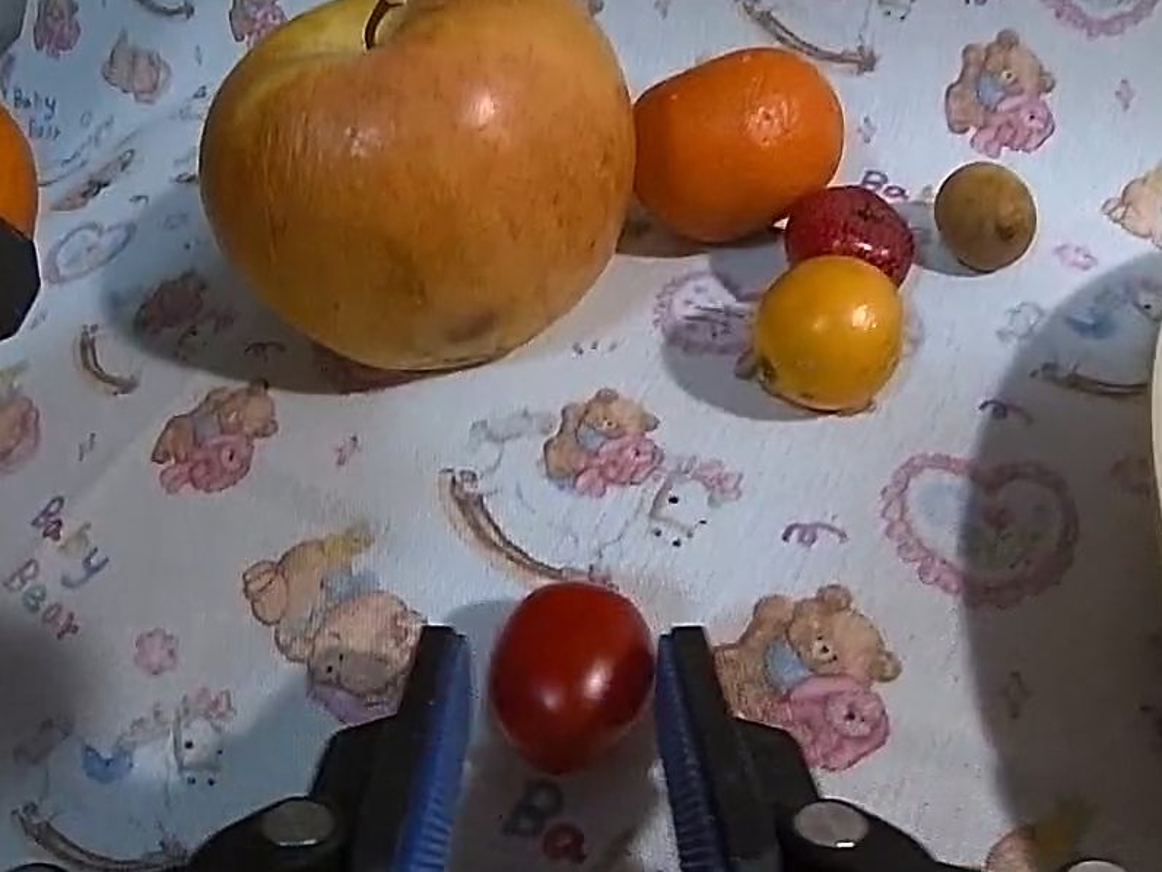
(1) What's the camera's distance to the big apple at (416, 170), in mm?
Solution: About 135 mm.
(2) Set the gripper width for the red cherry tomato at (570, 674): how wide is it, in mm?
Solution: About 26 mm.
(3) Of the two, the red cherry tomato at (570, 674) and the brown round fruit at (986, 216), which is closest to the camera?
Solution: The red cherry tomato.
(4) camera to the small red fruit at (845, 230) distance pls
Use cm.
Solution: About 16.7 cm.
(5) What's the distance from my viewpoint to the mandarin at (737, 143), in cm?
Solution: About 17.3 cm.
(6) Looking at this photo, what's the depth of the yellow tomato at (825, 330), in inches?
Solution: About 5.9 in.
